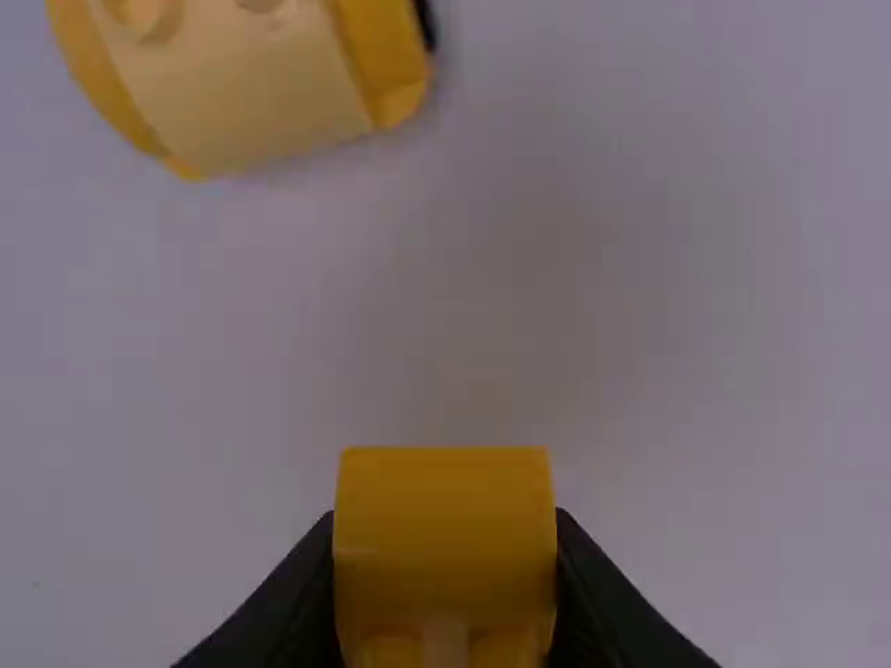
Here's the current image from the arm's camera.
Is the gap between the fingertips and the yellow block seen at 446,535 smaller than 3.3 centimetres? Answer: yep
